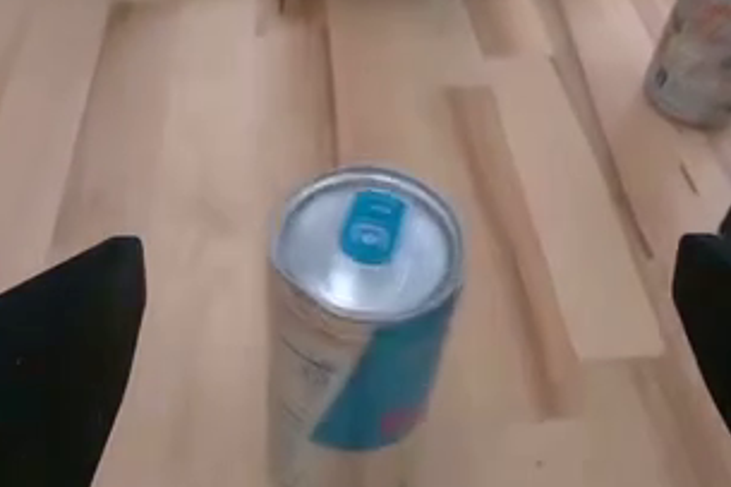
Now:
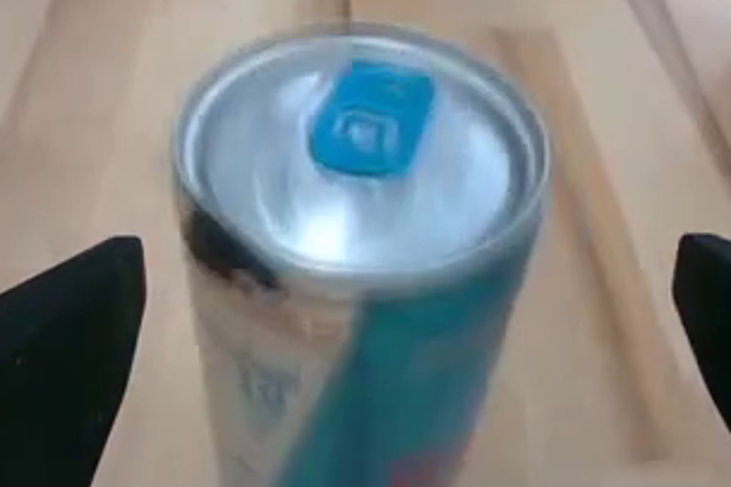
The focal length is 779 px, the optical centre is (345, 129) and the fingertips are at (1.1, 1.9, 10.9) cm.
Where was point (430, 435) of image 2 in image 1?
[403, 395]
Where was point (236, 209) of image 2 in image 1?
[301, 277]
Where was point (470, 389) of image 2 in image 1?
[429, 374]
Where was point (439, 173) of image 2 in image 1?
[409, 257]
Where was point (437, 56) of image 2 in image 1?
[409, 185]
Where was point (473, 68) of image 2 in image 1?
[428, 193]
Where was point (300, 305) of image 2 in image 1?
[336, 327]
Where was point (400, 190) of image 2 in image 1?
[389, 269]
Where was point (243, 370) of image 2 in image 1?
[303, 361]
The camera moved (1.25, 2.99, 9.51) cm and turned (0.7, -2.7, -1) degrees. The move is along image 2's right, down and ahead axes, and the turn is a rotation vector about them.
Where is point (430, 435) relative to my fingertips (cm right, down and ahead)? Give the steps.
Same point in image 1: (403, 395)
Lens distortion: small, but the point shifts too little to triangulate reliably
Estimated depth ≈ 12.1 cm
Right of the camera = (x - centre x) × depth / focal length = (430 - 345) × 12.1 / 779 = 1.3 cm
Down from the camera = (y - centre y) × depth / focal length = (435 - 129) × 12.1 / 779 = 4.8 cm
From the fingertips = (right, down, depth) - fingertips = (1.3, 4.8, 12.1) - (1.1, 1.9, 10.9) = (0.2, 2.9, 1.2) cm
Would the fingertips close on that exact spot? no
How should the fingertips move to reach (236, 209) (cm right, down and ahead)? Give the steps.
Same point in image 1: (301, 277)
Lens distortion: small
Corrected for the turn = (301, 277) rotated by (-0.7, 2.7, 1) degrees = (335, 286)
Parallax in x = 335 - 236 = 99 px
Pixels from centre = 335 - 345 = -10 px
Depth = (focal length × move right - pixels from centre × move ahead) / parallax = (779 × 1.25 - (-10) × 9.51) / 99 = (973.75 - (-95.1)) / 99 = 1068.85 / 99 = 10.8 cm
Right of the camera = (x - centre x) × depth / focal length = (236 - 345) × 10.8 / 779 = -1.5 cm
Down from the camera = (y - centre y) × depth / focal length = (209 - 129) × 10.8 / 779 = 1.1 cm
From the fingertips = (right, down, depth) - fingertips = (-1.5, 1.1, 10.8) - (1.1, 1.9, 10.9) = (-2.6, -0.8, -0.1) cm
Would the fingertips close on that exact spot? maybe
